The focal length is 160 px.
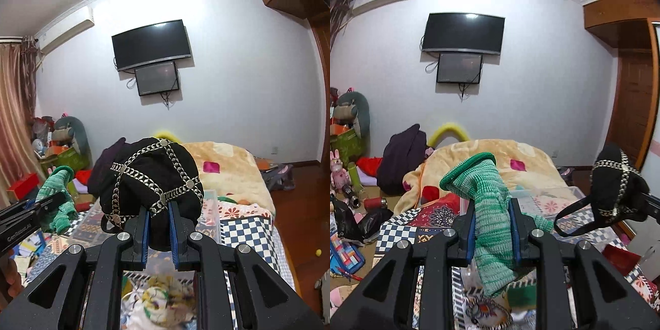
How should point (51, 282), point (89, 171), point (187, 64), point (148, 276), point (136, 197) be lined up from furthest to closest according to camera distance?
point (187, 64) → point (89, 171) → point (148, 276) → point (136, 197) → point (51, 282)

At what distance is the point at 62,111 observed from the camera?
161.7cm

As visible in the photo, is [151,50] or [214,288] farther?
[151,50]

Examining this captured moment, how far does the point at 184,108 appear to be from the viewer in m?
1.477

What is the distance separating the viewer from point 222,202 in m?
0.425

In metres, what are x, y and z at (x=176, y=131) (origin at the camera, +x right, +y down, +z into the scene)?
(0.117, -0.340, 1.589)

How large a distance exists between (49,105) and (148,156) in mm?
2275

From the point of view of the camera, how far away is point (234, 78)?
1263mm

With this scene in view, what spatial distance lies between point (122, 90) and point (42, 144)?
46.68 inches

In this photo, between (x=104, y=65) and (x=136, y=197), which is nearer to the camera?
(x=136, y=197)

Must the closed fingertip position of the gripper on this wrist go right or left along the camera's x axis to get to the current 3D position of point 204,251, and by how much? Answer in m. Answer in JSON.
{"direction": "right", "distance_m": 0.026}

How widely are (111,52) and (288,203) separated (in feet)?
7.451

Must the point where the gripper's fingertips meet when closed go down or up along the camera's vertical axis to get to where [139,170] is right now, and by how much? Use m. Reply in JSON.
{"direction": "up", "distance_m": 0.035}

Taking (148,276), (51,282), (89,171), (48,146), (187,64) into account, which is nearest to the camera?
(51,282)

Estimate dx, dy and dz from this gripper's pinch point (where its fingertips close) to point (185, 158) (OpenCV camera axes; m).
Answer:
(0.024, -0.045, 0.011)

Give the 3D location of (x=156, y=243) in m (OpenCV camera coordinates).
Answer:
(-0.006, 0.061, 0.111)

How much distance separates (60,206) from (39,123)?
6.743ft

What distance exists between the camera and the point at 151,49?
3.893 feet

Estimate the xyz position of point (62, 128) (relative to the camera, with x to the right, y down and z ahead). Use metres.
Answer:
(-1.213, -0.449, 1.554)

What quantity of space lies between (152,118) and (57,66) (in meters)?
1.483

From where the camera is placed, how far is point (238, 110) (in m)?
1.393

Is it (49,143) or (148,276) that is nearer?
(148,276)

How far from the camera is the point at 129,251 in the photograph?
7.1 cm

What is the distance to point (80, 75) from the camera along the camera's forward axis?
1411 millimetres

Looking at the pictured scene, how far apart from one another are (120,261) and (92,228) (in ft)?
0.860

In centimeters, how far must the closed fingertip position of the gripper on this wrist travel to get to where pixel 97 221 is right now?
23.7

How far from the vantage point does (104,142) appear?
173.5 centimetres
